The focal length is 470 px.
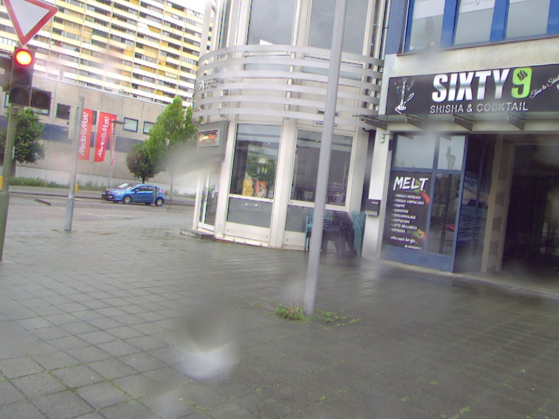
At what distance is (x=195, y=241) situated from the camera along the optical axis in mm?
12853

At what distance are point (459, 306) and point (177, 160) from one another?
135 ft

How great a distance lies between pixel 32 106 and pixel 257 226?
660 cm

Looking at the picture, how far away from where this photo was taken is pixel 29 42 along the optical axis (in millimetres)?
7470

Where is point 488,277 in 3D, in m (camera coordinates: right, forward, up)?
(4.80, 10.60, -1.50)

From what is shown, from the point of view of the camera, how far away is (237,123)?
43.6 ft

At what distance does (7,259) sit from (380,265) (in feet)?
24.3

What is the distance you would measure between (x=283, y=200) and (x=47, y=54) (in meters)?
6.50

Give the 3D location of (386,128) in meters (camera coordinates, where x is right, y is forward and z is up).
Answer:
(2.63, 11.49, 1.92)

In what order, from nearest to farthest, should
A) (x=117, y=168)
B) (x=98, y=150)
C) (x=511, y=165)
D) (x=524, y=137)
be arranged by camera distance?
1. (x=524, y=137)
2. (x=511, y=165)
3. (x=98, y=150)
4. (x=117, y=168)

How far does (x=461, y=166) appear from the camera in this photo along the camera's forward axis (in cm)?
1041

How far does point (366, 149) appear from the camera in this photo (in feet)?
40.9

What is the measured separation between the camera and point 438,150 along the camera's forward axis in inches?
423

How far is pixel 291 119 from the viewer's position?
1243cm

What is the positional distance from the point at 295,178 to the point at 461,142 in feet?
14.1

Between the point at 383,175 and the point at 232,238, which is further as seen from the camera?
the point at 232,238

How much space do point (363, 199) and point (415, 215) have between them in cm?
192

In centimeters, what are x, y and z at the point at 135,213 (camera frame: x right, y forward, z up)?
(-725, 2460, -19)

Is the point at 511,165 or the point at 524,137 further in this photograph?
the point at 511,165

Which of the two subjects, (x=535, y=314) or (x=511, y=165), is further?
(x=511, y=165)

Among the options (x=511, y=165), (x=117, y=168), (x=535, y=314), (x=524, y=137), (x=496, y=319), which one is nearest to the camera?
(x=496, y=319)

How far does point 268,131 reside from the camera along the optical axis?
1279 cm

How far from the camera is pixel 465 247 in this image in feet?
35.0
